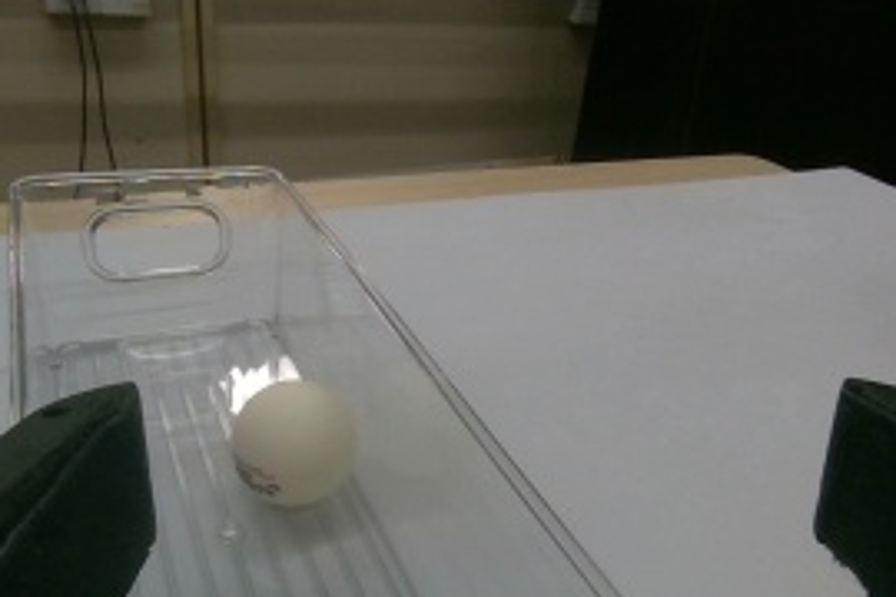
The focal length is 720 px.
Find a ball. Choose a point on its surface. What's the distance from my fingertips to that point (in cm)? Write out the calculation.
Where the fingertips would meet: pixel (473, 412), depth ≈ 11.4 cm
Ball: pixel (293, 442), depth ≈ 22.8 cm
Ahead = object depth - fingertip depth = 22.8 - 11.4 = 11.4 cm
Right of the fingertips ≈ -4.7 cm
Down from the fingertips ≈ 1.7 cm
Distance = √(ahead² + right² + down²) = √(11.4² + (-4.7)² + 1.7²) = 12.4 cm
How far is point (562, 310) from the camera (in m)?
0.376
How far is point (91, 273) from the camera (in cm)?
28.8
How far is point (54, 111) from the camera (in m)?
1.321
